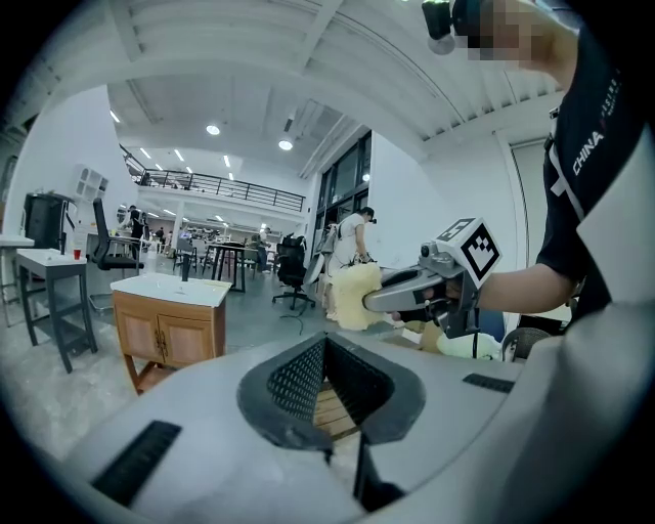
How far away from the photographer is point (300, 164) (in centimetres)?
638.3

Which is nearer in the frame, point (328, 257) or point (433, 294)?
point (433, 294)

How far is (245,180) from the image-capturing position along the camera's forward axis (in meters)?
5.900

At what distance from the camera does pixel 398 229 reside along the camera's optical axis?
2224 millimetres

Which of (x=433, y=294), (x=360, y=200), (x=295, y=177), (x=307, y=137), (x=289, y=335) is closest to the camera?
(x=433, y=294)

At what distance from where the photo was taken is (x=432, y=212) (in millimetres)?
1722

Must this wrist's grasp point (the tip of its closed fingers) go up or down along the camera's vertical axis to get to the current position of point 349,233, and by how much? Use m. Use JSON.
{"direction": "up", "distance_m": 0.357}

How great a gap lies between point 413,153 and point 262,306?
302.2 centimetres

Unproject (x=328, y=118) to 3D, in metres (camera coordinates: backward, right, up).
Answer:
(-4.082, 0.039, 4.671)

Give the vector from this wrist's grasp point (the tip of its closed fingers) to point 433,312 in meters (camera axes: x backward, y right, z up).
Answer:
(-0.085, 0.150, -0.027)

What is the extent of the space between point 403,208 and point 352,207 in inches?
77.71

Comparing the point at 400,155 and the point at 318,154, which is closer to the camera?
the point at 400,155

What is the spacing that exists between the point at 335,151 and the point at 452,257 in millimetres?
5805

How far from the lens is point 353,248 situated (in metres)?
1.864

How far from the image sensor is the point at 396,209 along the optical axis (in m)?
2.294

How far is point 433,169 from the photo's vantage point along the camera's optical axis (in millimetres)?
1679

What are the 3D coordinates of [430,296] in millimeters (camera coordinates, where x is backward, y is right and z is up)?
(-167, 128, -47)

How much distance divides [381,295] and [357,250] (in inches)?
68.08

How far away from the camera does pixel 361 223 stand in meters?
1.898

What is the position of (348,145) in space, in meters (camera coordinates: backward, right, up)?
(-4.309, 0.698, 3.639)

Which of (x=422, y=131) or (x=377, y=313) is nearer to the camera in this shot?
(x=377, y=313)

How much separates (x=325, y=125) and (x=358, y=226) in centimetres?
494.3

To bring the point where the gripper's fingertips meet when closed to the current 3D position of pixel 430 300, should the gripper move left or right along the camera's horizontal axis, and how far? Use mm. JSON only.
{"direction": "right", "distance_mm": 122}

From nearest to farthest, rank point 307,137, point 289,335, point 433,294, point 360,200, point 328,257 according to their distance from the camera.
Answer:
point 433,294
point 289,335
point 328,257
point 360,200
point 307,137

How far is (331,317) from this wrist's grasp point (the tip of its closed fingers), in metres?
1.929

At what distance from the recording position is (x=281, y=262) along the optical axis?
2251 mm

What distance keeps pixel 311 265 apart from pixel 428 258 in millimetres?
1763
